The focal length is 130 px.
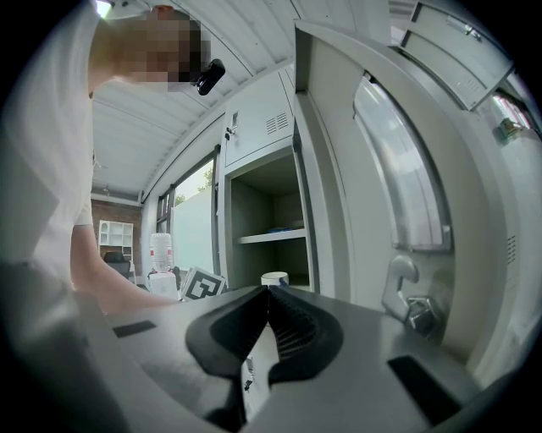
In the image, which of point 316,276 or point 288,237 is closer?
point 316,276

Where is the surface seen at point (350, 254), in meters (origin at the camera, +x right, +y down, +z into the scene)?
(0.075, 0.033, 0.108)

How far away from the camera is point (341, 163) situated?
109 mm

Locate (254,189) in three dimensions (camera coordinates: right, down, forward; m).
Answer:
(-0.077, -0.139, 0.569)

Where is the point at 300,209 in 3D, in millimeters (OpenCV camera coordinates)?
(154, -54, 671)

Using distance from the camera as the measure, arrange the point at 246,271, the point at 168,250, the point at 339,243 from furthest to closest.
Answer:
the point at 168,250, the point at 246,271, the point at 339,243

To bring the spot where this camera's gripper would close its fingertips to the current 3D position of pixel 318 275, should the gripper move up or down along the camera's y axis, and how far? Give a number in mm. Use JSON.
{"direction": "down", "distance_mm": 58}

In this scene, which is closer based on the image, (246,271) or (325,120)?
(325,120)

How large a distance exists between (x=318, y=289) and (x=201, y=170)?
2299mm

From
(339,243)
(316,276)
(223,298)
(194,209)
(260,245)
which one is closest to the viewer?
(223,298)

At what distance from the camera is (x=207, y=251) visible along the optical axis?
1549 mm

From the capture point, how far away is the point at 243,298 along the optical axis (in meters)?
0.080

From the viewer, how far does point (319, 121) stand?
0.134 metres

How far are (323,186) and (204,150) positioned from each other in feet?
7.143

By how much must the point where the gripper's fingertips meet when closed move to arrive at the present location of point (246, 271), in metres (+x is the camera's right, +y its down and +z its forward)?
(-0.082, 0.128, 0.320)

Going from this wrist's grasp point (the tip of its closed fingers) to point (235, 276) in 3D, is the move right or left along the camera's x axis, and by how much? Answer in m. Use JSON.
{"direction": "left", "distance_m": 0.105}

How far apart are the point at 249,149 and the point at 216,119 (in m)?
1.565

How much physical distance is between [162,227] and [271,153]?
11.776 ft

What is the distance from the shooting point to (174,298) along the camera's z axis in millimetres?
1081

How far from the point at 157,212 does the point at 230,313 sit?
409.3 centimetres

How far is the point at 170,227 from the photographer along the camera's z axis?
2.206m

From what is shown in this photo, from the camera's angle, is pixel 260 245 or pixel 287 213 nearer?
pixel 260 245

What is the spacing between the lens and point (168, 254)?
4.007 ft

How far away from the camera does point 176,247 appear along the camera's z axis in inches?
81.25

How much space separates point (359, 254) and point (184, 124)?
2.402m

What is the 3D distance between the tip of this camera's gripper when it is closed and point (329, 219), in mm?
85

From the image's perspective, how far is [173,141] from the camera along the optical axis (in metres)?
1.657
